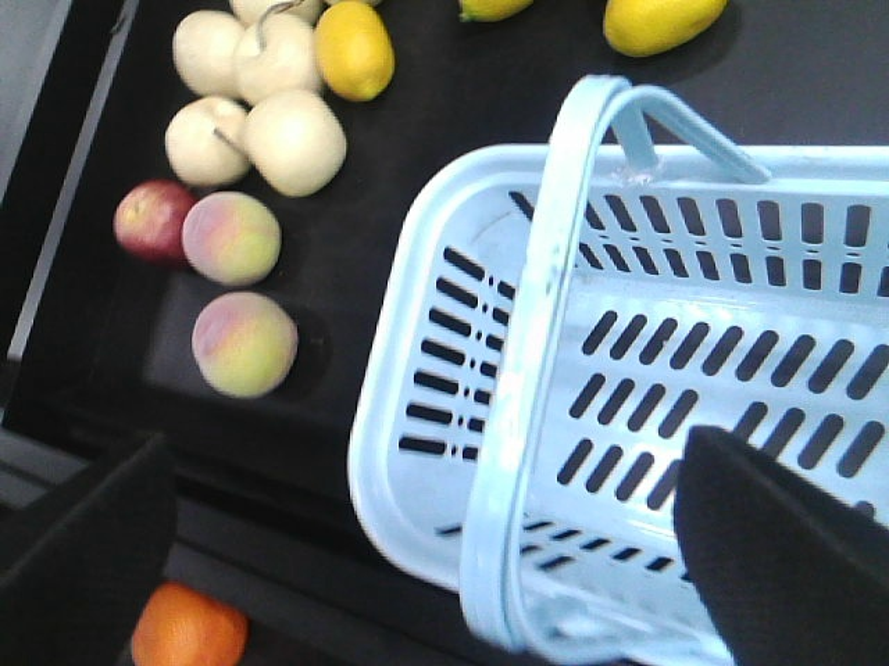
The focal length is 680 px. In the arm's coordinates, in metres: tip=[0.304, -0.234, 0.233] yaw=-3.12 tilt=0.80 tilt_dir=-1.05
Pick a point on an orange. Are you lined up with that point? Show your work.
Orange: at (189, 625)
Going straight down, the gripper lands at: (660, 505)
Error right in the image ≈ -0.303 m
Error up in the image ≈ -0.077 m
Image right, in the arm's axes = (cos(yaw), sin(yaw)) = (cos(-3.12), sin(-3.12)) = (-1.000, -0.022)
Image up, in the arm's axes = (-sin(yaw), cos(yaw)) = (0.022, -1.000)
Move = error right × image right + error up × image up = -0.303 × (-1.000, -0.022) + (-0.077) × (0.022, -1.000) = (0.301, 0.084) m
Goal = tip + move = (0.304, -0.234) + (0.301, 0.084) = (0.605, -0.150) m
Length of the move = √(0.301² + 0.084²) = 0.313 m
Lined up (within 0.02 m)? 0.313 ≥ 0.02, so no
